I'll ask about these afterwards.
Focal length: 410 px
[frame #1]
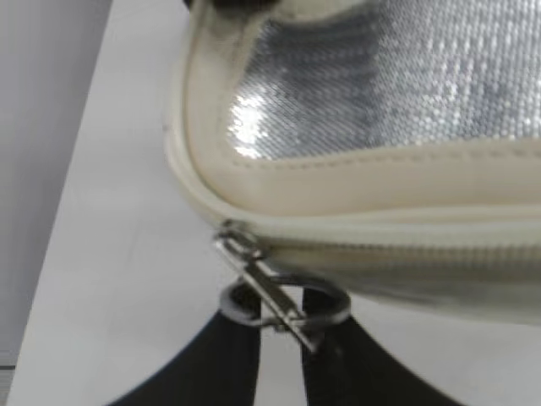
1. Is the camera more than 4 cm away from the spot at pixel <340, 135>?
yep
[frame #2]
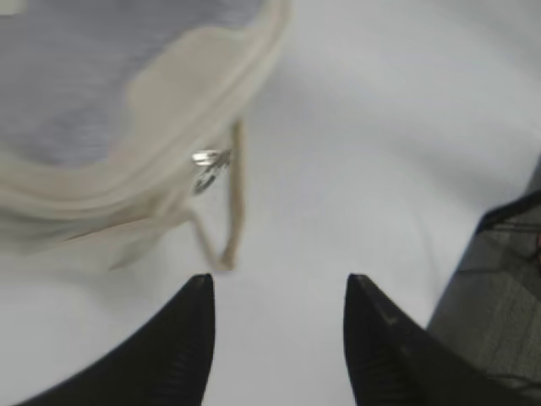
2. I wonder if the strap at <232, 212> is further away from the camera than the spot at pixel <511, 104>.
nope
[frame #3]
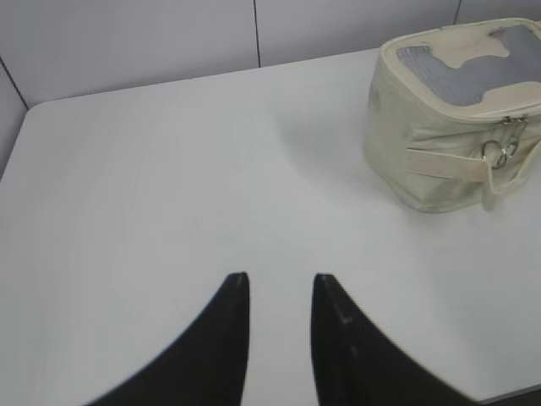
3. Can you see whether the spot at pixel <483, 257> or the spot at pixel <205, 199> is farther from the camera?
the spot at pixel <205, 199>
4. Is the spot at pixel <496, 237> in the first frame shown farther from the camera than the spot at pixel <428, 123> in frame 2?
nope
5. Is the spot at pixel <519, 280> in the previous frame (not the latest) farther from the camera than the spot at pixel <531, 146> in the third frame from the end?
yep
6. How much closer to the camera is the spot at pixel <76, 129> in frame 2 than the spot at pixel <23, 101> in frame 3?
52.4 cm
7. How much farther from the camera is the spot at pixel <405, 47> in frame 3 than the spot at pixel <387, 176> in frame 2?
9.8 cm
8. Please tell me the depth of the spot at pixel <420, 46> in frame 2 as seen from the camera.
41.6 cm
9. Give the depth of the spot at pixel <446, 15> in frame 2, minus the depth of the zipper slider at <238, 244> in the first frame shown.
35.4 cm
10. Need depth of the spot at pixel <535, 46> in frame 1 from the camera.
7.6 cm
